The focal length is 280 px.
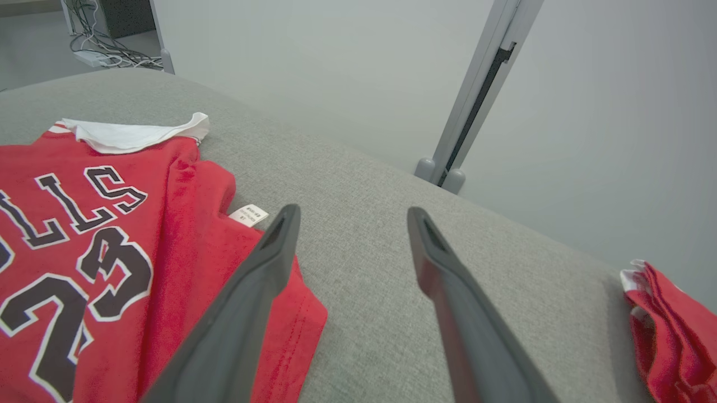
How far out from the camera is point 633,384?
7.22 inches

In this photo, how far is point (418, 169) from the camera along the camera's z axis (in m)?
0.631

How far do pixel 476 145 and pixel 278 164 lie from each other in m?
0.413

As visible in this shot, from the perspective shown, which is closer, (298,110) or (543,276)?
(543,276)

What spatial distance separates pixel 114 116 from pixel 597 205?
2.535ft

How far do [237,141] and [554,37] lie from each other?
1.597 ft

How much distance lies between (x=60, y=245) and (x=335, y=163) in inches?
9.98

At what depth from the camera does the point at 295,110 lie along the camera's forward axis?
0.737 m

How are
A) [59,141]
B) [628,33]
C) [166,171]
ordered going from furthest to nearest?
[628,33] > [59,141] > [166,171]

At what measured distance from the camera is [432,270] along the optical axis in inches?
3.21

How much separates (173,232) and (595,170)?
2.021 ft

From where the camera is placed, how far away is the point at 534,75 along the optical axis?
43.9 centimetres

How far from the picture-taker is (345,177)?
1.048 ft

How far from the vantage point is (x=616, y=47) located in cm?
37.1

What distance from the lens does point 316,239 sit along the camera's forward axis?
9.34 inches

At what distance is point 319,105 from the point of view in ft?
2.258

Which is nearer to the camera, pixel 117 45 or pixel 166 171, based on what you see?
pixel 166 171

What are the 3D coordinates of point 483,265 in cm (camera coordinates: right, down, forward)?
(11.7, 6.2, 24.8)

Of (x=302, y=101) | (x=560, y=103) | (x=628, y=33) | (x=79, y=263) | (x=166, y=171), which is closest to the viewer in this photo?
(x=79, y=263)

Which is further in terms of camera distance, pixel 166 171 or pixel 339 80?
pixel 339 80

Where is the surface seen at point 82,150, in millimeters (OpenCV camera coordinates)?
(-262, -45, 252)

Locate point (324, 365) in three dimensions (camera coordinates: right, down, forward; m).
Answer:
(-0.019, 0.103, 0.165)

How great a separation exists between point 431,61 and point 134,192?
0.497 metres
